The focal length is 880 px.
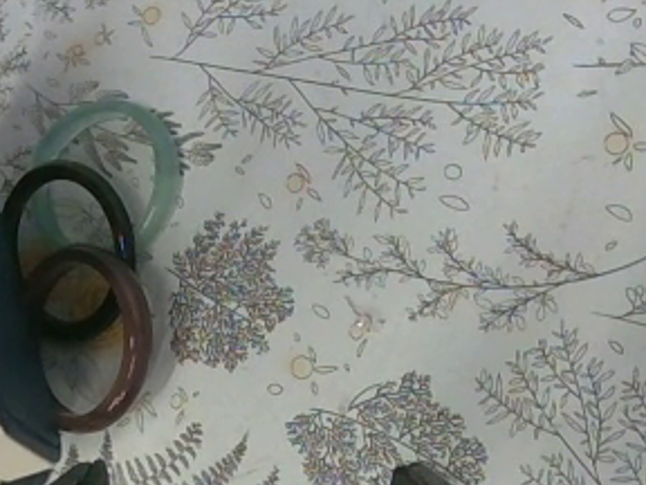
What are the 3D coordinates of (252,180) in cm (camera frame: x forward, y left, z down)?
(35.8, 2.9, -2.4)

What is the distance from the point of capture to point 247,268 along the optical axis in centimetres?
35.2

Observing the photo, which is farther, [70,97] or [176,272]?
[70,97]

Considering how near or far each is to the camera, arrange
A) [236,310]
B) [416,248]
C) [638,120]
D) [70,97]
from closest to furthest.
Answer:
[638,120] < [416,248] < [236,310] < [70,97]

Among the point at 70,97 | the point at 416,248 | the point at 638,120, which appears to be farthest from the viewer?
the point at 70,97

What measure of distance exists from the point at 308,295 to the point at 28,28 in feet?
0.648

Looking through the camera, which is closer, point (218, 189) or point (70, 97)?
point (218, 189)

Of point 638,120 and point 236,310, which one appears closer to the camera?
point 638,120

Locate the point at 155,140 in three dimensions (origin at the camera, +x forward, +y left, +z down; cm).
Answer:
(38.0, 7.2, -4.3)

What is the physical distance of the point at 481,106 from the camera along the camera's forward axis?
32.8cm

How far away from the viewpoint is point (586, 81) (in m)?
0.315

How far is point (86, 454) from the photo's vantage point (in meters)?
0.365

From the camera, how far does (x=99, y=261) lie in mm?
350

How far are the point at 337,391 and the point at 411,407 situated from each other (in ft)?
0.096

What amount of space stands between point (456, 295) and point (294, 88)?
0.350ft

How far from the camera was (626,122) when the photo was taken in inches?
12.11

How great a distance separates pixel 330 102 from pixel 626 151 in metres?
0.110

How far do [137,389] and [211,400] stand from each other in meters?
0.032

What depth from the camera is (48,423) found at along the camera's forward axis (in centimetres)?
32.8

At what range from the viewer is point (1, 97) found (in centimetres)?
42.0

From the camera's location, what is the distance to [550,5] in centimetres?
32.6

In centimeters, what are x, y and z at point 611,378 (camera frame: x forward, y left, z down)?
(29.2, -9.4, 4.5)

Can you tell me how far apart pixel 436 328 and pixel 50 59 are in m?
0.224
